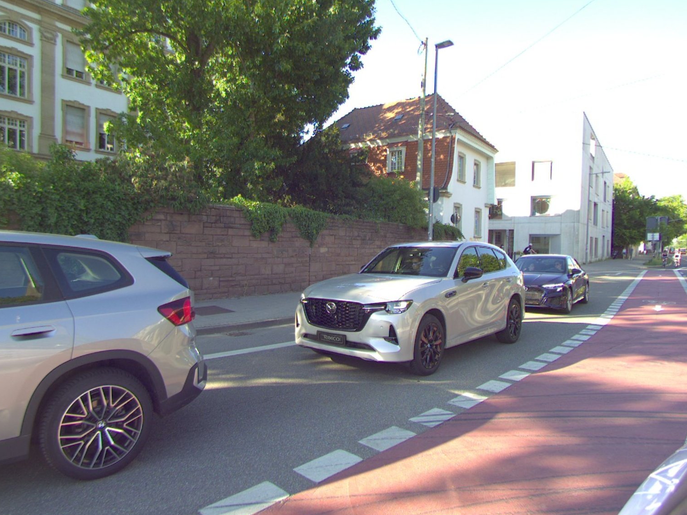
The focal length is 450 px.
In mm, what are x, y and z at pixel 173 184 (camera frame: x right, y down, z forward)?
(-4081, -1693, 10518)

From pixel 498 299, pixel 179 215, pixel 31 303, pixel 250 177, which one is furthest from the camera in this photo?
pixel 250 177

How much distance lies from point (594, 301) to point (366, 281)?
1021 centimetres

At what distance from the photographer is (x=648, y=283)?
67.3 feet

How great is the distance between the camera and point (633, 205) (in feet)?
236

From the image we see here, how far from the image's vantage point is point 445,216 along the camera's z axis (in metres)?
26.3

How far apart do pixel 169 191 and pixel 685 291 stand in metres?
17.9

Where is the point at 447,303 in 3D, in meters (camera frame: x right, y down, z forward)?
(1.33, 0.57, 5.98)

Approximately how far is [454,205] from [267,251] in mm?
17188

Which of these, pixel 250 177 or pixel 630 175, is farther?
pixel 630 175

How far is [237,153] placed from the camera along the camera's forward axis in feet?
47.4

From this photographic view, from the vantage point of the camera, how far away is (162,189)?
1017 centimetres

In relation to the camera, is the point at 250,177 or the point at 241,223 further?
the point at 250,177

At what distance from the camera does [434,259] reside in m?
8.59

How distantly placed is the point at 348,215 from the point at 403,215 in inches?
180

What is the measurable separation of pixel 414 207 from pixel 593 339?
12.6m

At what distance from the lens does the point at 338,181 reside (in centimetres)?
1804

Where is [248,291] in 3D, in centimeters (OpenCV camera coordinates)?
(-264, 92, 1238)

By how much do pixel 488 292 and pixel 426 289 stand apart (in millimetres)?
1736

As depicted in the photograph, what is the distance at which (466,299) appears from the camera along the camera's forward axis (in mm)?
6427

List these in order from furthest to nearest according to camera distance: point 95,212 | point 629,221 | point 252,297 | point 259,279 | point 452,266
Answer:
point 629,221, point 259,279, point 252,297, point 95,212, point 452,266

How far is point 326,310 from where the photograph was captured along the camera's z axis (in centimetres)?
594

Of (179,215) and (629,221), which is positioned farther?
(629,221)
